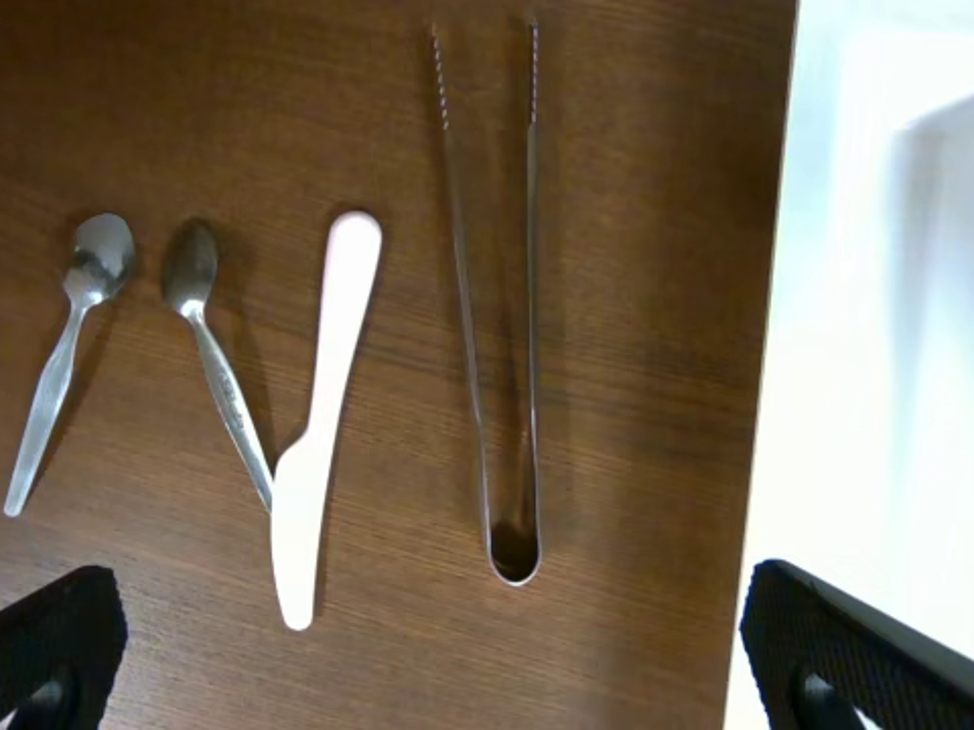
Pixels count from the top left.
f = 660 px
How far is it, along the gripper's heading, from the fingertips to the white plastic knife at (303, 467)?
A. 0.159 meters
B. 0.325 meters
A.
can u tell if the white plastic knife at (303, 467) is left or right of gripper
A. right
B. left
B.
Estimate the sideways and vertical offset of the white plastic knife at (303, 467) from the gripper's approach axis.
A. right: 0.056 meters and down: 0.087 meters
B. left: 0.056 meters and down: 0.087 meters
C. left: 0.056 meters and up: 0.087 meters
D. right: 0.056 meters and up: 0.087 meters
B.
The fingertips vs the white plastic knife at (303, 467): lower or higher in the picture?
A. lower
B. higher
A.
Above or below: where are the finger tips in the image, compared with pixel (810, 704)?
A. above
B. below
A.
